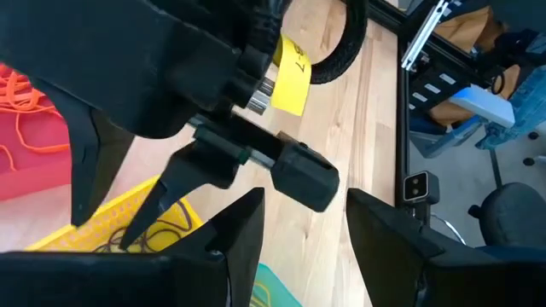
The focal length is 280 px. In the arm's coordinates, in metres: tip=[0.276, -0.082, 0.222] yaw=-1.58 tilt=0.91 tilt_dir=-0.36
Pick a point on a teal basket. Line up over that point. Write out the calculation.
Teal basket: pixel (271, 295)
Where the gripper would land: (199, 267)
Gap right in the picture ≈ 0.072 m
Gap up in the picture ≈ -0.027 m
Picture right, in the arm's axes = (cos(yaw), sin(yaw)) = (cos(-1.58), sin(-1.58)) = (-0.009, -1.000)
Picture up, in the arm's axes = (-sin(yaw), cos(yaw)) = (1.000, -0.009)
Move = gap right × picture right + gap up × picture up = 0.072 × (-0.009, -1.000) + (-0.027) × (1.000, -0.009) = (-0.028, -0.072) m
New position = tip + move = (0.276, -0.082) + (-0.028, -0.072) = (0.248, -0.154) m
Length of the move = √((-0.028)² + (-0.072)²) = 0.077 m
Lined up already (within 0.02 m)? 0.077 ≥ 0.02, so no
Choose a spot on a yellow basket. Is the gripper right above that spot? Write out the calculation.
Yellow basket: pixel (84, 239)
Where the gripper would land: (199, 267)
Gap right in the picture ≈ -0.108 m
Gap up in the picture ≈ 0.016 m
Picture right, in the arm's axes = (cos(yaw), sin(yaw)) = (cos(-1.58), sin(-1.58)) = (-0.009, -1.000)
Picture up, in the arm's axes = (-sin(yaw), cos(yaw)) = (1.000, -0.009)
Move = gap right × picture right + gap up × picture up = -0.108 × (-0.009, -1.000) + 0.016 × (1.000, -0.009) = (0.017, 0.108) m
New position = tip + move = (0.276, -0.082) + (0.017, 0.108) = (0.293, 0.026) m
Length of the move = √(0.017² + 0.108²) = 0.109 m
Lined up (within 0.02 m)? 0.109 ≥ 0.02, so no
